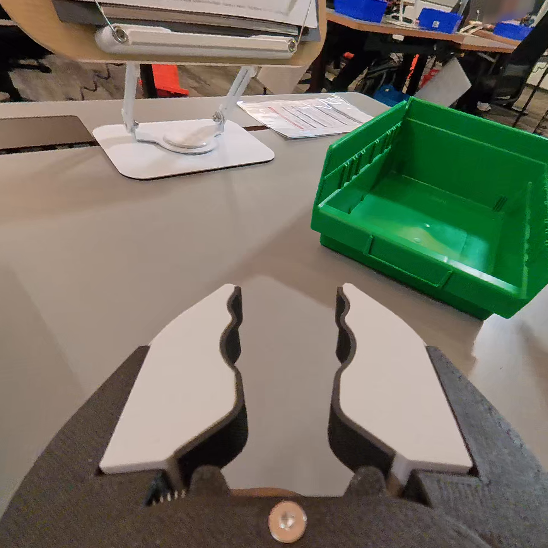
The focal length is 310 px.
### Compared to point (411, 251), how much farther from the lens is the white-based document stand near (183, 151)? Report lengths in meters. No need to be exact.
About 0.19 m

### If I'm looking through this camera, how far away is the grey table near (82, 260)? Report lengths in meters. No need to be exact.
About 0.30 m

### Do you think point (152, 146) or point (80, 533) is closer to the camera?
Point (80, 533)

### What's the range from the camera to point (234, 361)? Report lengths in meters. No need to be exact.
About 0.11 m

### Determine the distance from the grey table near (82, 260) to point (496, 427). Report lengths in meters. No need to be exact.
About 0.32 m

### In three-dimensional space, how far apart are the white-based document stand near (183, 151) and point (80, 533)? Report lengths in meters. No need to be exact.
About 0.48 m

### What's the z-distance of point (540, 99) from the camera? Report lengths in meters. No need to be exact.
About 4.84 m

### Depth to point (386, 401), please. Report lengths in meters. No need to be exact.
About 0.07 m

